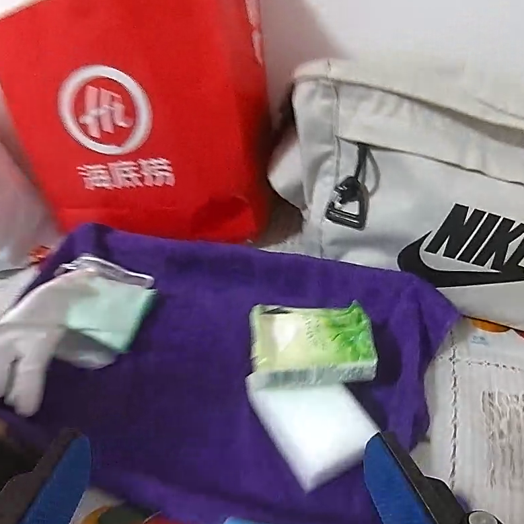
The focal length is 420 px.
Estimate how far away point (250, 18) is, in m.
0.283
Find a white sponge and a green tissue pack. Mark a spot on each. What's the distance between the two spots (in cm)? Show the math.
White sponge: at (318, 427), depth ≈ 23.1 cm
Green tissue pack: at (299, 345), depth ≈ 24.2 cm
Difference across the image ≈ 4.8 cm
Depth difference = 24.2 - 23.1 = 1.1 cm
Total distance = √(difference across the image² + depth difference²) = √(4.8² + 1.1²) = 4.9 cm
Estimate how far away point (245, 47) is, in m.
0.284
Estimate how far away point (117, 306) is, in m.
0.334
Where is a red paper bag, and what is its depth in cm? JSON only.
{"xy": [131, 78], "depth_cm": 27.9}
